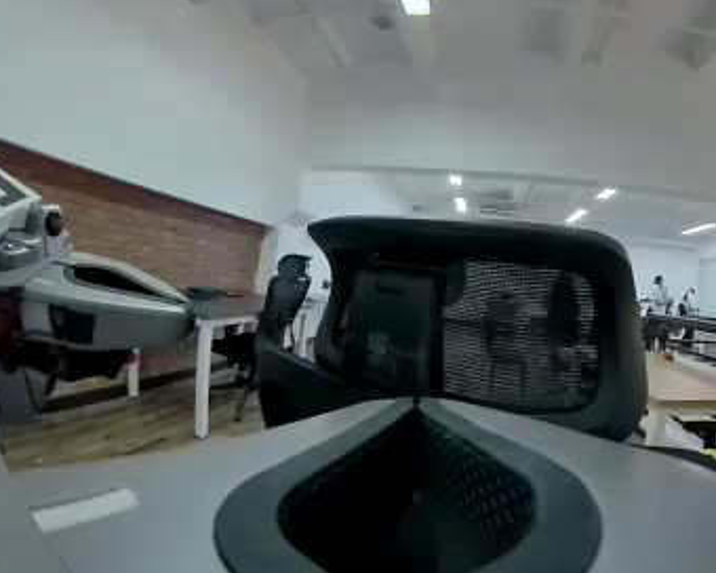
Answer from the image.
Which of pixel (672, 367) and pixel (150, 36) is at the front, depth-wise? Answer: pixel (672, 367)
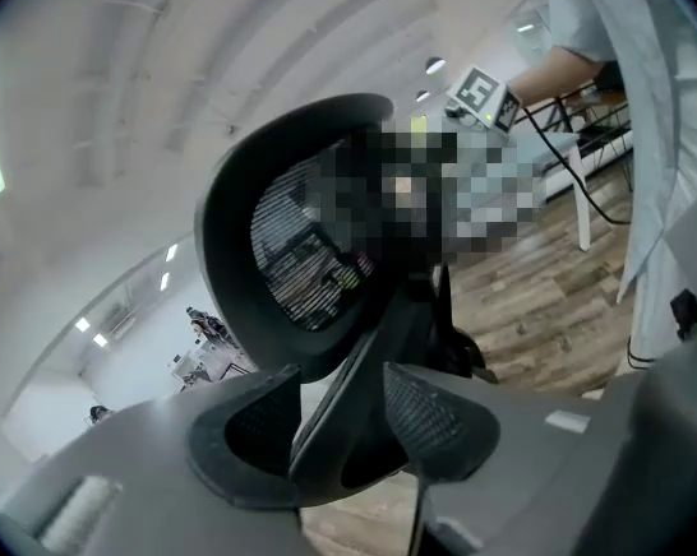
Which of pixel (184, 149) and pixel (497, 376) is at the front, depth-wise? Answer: pixel (497, 376)
